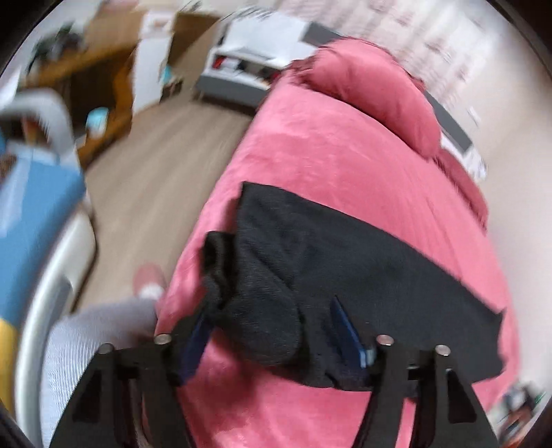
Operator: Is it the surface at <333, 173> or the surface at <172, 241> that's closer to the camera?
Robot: The surface at <333, 173>
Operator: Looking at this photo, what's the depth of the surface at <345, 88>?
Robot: 27.9 in
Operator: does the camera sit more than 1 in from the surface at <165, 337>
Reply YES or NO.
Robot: YES
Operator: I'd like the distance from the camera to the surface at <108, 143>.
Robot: 30.8 in
